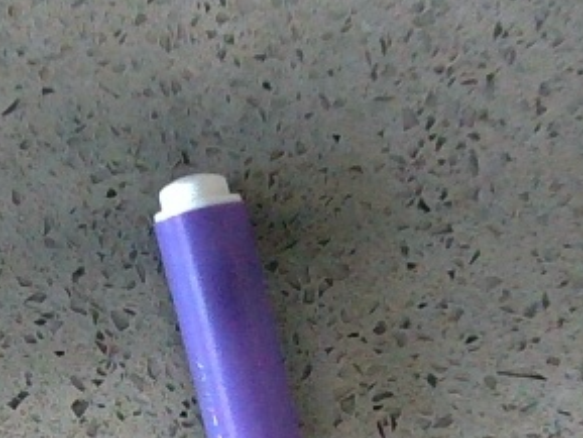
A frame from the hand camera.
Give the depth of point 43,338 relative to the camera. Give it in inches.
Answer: 5.5 inches
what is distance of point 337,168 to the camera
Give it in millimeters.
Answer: 147 millimeters
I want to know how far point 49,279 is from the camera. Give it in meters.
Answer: 0.141 meters
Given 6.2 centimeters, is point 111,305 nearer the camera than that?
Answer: no
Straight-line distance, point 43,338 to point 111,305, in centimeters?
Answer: 1.4 centimeters
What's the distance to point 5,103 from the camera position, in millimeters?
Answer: 143 millimeters
